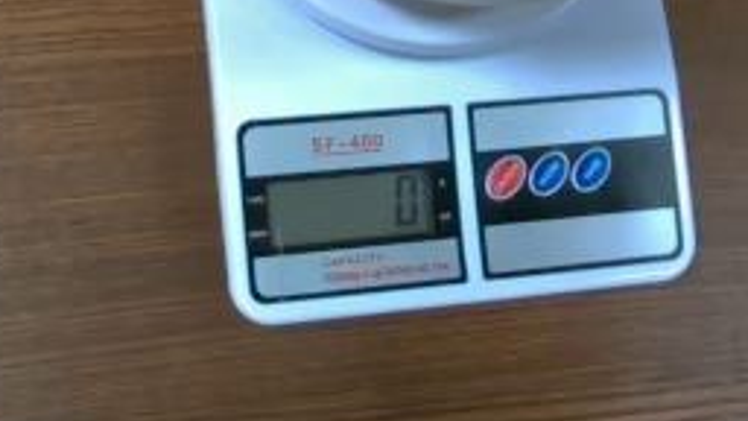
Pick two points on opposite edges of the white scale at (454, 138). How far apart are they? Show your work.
Real size ≈ 15.1 cm
Edge pixels: (211, 58), (665, 12)
Apparent size = √((665 - 211)² + (58 - 12)²) = 456 px
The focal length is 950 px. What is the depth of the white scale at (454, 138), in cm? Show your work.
Depth = focal length · real size / apparent size = 950 · 15.1 / 456 = 31.5 cm
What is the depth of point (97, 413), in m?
0.292
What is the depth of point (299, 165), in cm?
29.2
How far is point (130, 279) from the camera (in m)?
0.300
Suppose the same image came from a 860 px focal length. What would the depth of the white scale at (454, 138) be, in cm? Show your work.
Depth = focal length · real size / apparent size = 860 · 15.1 / 456 = 28.5 cm
